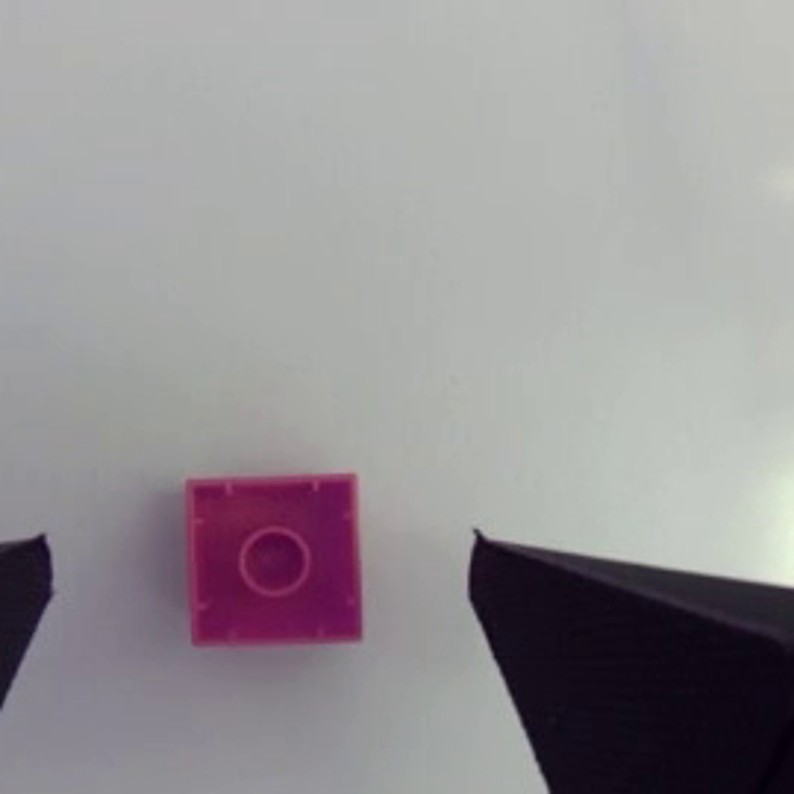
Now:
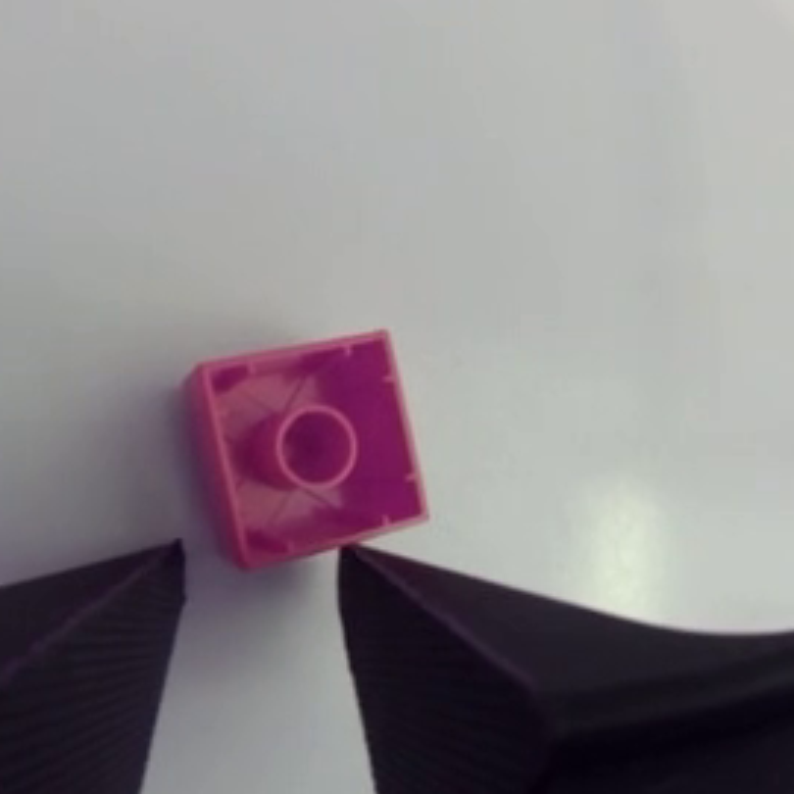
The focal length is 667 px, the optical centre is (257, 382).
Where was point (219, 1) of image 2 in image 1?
[199, 94]
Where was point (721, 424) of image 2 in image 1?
[768, 386]
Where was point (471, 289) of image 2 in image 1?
[466, 305]
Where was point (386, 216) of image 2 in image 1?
[373, 255]
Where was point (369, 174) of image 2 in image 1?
[352, 221]
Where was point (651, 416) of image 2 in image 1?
[680, 392]
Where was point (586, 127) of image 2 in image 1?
[574, 117]
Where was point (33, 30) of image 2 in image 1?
[50, 160]
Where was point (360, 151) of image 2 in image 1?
[342, 201]
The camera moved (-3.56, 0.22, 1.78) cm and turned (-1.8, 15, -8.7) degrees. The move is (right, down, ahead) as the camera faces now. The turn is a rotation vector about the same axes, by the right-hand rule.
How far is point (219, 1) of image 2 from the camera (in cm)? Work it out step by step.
In image 1: (199, 94)
Lens distortion: too large to triangulate
Depth by eye: about 13.3 cm
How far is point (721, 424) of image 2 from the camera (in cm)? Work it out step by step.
In image 1: (768, 386)
Lens distortion: too large to triangulate
Depth by eye: about 15.5 cm
